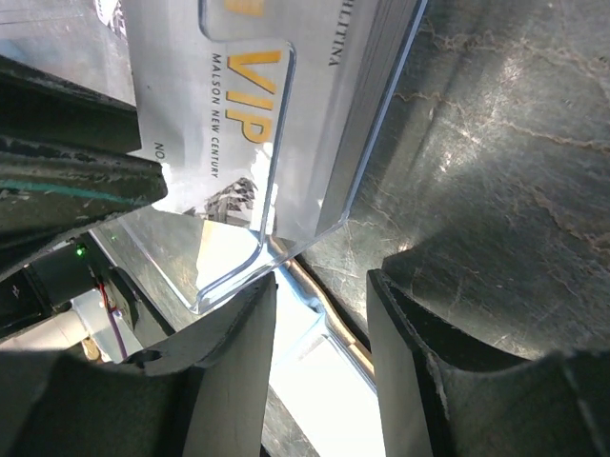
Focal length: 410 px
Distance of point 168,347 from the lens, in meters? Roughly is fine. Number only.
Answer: 0.08
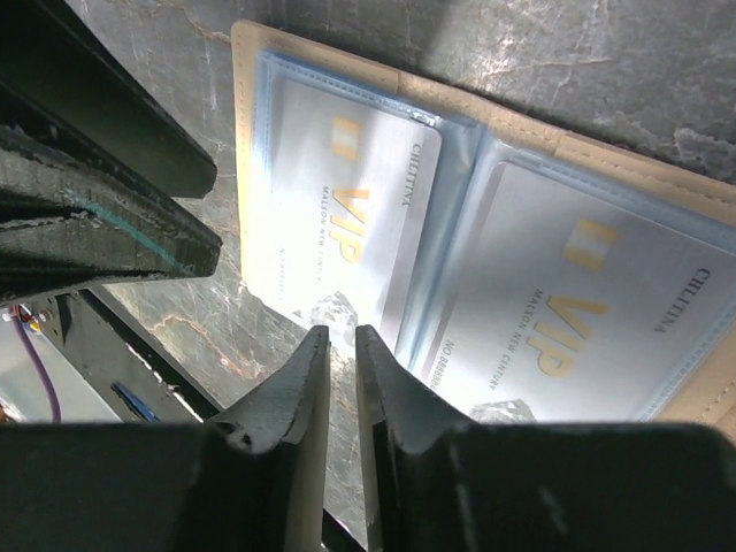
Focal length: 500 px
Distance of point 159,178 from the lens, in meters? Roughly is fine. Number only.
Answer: 0.14
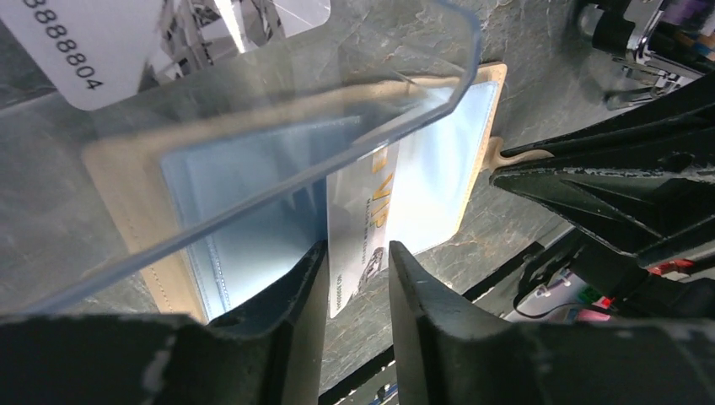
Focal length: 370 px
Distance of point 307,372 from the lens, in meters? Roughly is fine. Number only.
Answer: 0.08
